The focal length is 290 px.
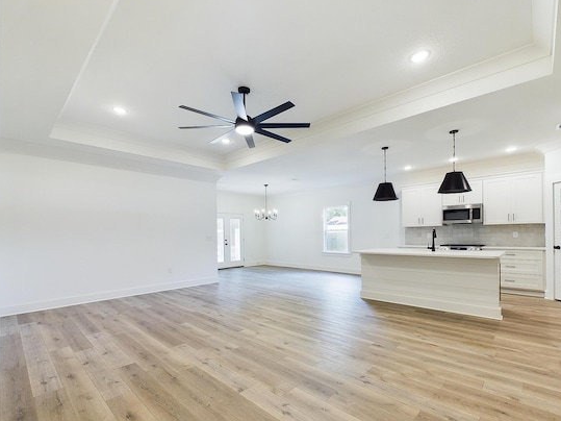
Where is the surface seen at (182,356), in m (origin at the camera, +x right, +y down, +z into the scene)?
(-1.01, 1.51, 2.88)

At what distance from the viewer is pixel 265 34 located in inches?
105

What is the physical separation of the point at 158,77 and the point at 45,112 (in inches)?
60.0

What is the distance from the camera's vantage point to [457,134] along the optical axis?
4521mm

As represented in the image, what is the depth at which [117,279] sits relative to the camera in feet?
18.3

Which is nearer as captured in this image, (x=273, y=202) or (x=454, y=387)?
(x=454, y=387)

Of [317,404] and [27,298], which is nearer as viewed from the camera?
[317,404]

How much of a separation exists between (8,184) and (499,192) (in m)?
9.03

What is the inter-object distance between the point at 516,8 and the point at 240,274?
7793 millimetres

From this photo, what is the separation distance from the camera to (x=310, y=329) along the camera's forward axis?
363 centimetres

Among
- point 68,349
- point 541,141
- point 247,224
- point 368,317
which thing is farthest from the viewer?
point 247,224

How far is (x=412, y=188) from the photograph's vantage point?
7.28 metres

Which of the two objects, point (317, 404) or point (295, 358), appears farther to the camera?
point (295, 358)

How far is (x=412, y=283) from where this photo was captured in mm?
4766

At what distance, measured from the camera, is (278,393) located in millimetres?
2210

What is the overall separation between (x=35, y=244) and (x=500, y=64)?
6.93 metres

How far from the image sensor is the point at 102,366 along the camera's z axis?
270 cm

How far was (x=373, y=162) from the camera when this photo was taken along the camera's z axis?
615 cm

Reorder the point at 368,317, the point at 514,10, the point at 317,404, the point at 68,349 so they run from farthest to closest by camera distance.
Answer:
the point at 368,317
the point at 68,349
the point at 514,10
the point at 317,404

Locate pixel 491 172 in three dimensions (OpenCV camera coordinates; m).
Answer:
(4.53, -0.80, 6.20)

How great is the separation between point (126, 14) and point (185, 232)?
4.89 meters

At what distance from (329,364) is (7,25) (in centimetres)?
374

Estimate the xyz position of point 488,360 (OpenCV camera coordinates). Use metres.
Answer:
(2.01, 1.45, 2.72)
